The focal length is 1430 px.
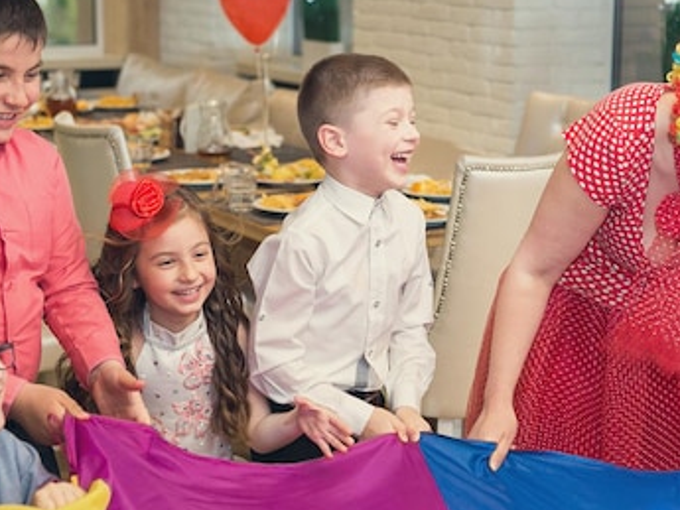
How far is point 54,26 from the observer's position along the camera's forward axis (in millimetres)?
10359

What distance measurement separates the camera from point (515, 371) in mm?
2381

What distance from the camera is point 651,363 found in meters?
2.58

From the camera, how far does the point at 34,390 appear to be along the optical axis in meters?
2.19

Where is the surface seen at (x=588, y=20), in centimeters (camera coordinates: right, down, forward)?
(118, -111, 672)

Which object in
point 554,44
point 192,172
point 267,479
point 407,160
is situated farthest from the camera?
point 554,44

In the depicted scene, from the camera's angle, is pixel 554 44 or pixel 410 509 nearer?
pixel 410 509

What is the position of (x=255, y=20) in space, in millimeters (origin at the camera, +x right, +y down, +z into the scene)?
(-372, -1031, 6266)

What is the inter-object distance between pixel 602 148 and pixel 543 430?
0.64 meters

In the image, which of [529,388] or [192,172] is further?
[192,172]

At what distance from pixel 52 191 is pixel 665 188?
3.35ft

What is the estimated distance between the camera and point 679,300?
2.22 m

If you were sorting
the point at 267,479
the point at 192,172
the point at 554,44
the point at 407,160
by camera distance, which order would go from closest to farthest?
1. the point at 267,479
2. the point at 407,160
3. the point at 192,172
4. the point at 554,44

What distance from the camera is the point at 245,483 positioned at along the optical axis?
2.16m

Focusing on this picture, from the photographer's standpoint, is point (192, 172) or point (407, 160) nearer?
point (407, 160)

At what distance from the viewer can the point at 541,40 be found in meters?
6.65

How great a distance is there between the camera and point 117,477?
2.08 metres

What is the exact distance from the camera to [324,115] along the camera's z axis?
8.40 feet

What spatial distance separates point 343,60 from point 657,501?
3.17 feet

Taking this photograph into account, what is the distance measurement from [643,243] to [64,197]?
3.24ft

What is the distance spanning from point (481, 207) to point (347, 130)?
1179mm

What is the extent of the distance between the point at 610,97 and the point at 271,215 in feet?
6.87

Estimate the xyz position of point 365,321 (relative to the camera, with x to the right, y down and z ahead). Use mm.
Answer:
(46, 121, 2573)
